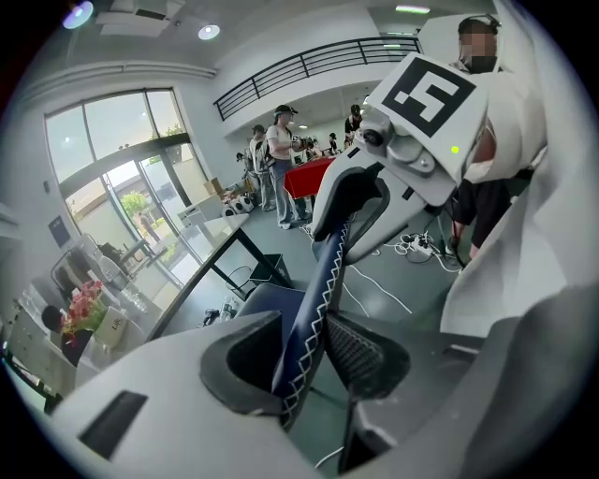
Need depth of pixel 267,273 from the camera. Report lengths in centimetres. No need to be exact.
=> ~107 cm
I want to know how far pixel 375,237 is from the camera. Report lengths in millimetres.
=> ~120 mm
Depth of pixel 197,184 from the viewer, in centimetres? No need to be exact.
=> ~342 cm
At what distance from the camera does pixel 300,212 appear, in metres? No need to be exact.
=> ~2.10 m
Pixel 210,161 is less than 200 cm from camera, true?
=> no
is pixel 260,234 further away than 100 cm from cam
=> yes
